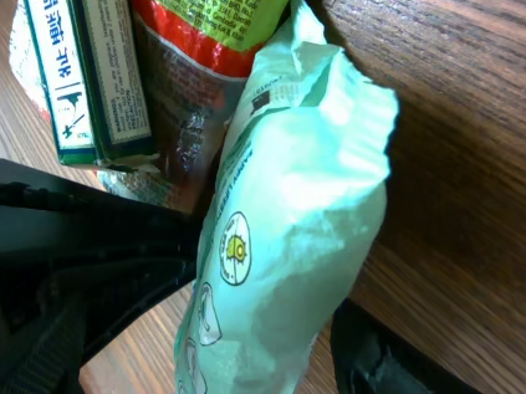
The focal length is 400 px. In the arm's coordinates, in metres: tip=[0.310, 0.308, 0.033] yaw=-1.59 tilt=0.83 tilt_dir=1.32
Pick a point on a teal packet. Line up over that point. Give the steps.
Teal packet: pixel (299, 203)
Where the gripper would land: (206, 317)
Offset right in the picture: about 0.021 m
Offset up in the picture: about 0.034 m
Picture right, in the arm's axes = (cos(yaw), sin(yaw)) = (cos(-1.59), sin(-1.59)) = (-0.019, -1.000)
Picture up, in the arm's axes = (-sin(yaw), cos(yaw)) = (1.000, -0.019)
Move = offset right * picture right + offset up * picture up = 0.021 * (-0.019, -1.000) + 0.034 * (1.000, -0.019) = (0.034, -0.022) m
Goal = tip + move = (0.310, 0.308) + (0.034, -0.022) = (0.344, 0.286) m
Length of the move = sqrt(0.034^2 + (-0.022)^2) = 0.040 m
Lined up to begin with (within 0.02 m)? 0.040 >= 0.02, so no
